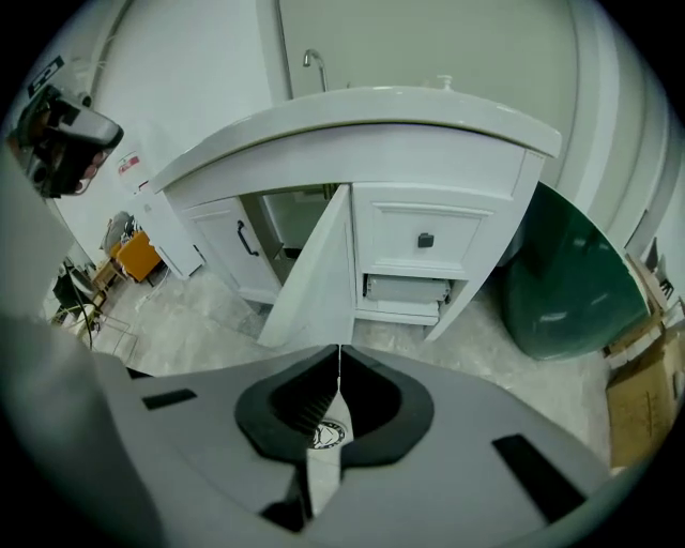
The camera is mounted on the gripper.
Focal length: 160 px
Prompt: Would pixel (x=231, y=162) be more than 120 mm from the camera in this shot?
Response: yes

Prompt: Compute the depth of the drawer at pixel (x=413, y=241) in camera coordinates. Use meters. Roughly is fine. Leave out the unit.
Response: 0.31

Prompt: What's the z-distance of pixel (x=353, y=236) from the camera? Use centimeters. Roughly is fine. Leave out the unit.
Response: 34

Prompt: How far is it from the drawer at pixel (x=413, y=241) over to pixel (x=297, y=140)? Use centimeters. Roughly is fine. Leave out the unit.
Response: 28

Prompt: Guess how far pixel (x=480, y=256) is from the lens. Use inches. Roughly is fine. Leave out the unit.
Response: 11

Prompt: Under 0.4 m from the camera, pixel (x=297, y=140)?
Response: yes

